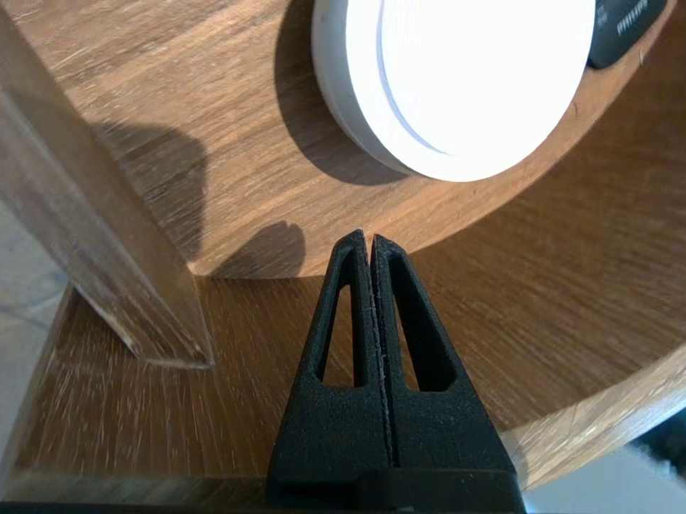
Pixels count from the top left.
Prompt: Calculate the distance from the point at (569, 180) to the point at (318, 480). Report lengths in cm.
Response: 16.2 centimeters

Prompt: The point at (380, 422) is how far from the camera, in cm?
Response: 7.8 centimeters

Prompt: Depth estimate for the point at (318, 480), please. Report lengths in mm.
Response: 68 millimeters

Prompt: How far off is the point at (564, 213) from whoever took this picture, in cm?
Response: 17.5 centimeters

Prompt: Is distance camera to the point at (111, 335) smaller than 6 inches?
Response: yes

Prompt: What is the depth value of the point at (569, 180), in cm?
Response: 18.5 centimeters

